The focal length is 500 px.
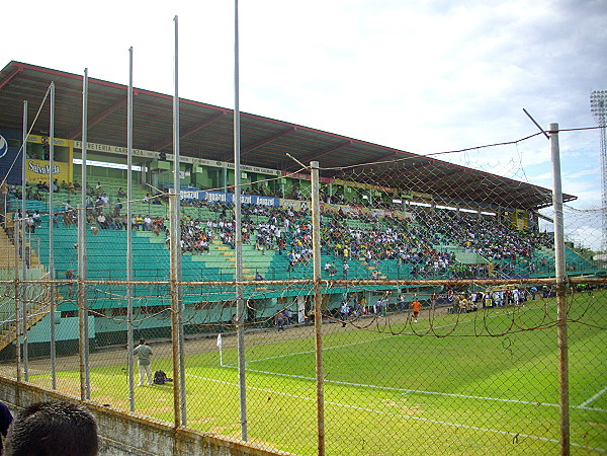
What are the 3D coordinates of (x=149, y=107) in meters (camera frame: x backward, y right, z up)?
(-27.36, -8.41, 6.54)

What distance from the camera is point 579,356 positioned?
15.9 meters

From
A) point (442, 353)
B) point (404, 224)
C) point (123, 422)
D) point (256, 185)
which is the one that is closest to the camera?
point (123, 422)

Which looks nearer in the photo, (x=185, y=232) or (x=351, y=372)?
(x=351, y=372)

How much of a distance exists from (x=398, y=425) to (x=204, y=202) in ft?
72.8

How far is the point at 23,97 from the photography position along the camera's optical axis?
25.3 m

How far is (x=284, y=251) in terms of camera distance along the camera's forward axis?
28.8m

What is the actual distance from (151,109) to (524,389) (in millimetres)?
23076

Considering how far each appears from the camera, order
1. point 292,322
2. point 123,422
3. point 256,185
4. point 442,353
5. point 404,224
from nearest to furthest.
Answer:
point 123,422 < point 404,224 < point 442,353 < point 292,322 < point 256,185

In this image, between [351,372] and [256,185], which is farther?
[256,185]

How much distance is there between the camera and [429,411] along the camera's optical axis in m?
10.7

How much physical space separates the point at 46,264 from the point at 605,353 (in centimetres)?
2189

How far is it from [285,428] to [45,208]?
20.3m

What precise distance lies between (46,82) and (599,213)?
25.4m

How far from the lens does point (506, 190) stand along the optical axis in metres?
6.96

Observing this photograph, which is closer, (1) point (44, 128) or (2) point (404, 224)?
(2) point (404, 224)

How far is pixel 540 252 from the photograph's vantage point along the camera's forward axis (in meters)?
13.5

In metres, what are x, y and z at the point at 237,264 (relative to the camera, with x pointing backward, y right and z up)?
(-7.37, -0.97, -0.54)

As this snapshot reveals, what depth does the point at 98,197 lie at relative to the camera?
1077 inches

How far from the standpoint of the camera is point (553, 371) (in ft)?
44.9

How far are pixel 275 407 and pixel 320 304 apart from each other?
7.15 metres

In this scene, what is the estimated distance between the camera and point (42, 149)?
29859 mm

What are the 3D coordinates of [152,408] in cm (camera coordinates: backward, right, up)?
(-1120, -338, -403)
